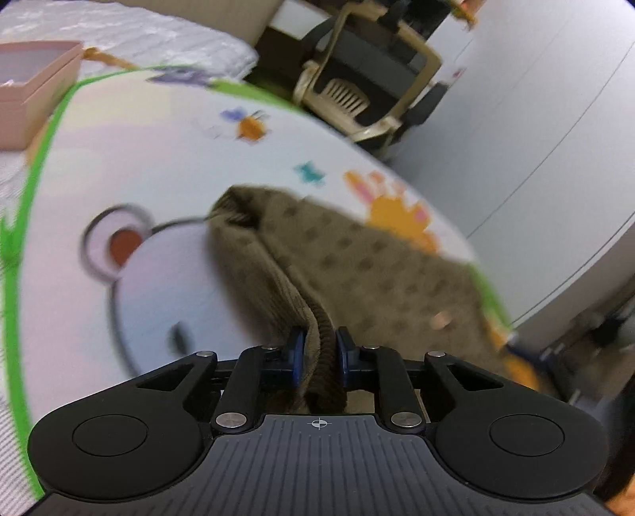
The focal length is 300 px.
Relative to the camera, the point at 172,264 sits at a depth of 7.7 in.
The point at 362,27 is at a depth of 36.7 in.
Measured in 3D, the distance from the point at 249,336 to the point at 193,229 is 3.9 in.
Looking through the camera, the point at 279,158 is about 14.6 in away.
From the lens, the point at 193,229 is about 8.8 in away.
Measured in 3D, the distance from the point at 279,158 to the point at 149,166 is 7.1 in.
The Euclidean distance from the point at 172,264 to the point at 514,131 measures 48.7 in.
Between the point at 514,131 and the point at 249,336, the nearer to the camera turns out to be the point at 249,336.
